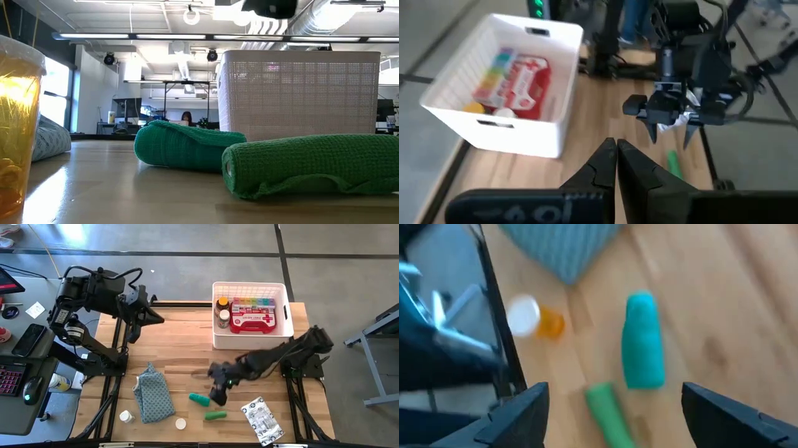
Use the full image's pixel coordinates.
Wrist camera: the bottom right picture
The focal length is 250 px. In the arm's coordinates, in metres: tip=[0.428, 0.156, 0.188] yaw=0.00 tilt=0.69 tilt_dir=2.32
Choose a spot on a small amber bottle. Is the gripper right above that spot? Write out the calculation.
Small amber bottle: at (534, 319)
Going straight down, the gripper lands at: (688, 385)
Error right in the picture ≈ -0.159 m
Error up in the picture ≈ 0.077 m
Picture right, in the arm's axes = (cos(yaw), sin(yaw)) = (cos(0.00), sin(0.00)) = (1.000, 0.000)
Picture up, in the arm's axes = (-sin(yaw), cos(yaw)) = (0.000, 1.000)
Move = error right · picture right + error up · picture up = -0.159 · (1.000, 0.000) + 0.077 · (0.000, 1.000) = (-0.159, 0.077) m
Target = tip + move = (0.428, 0.156) + (-0.159, 0.077) = (0.269, 0.233) m
Distance to move = √((-0.159)² + 0.077²) = 0.177 m
Lined up (within 0.02 m)? 0.177 ≥ 0.02, so no
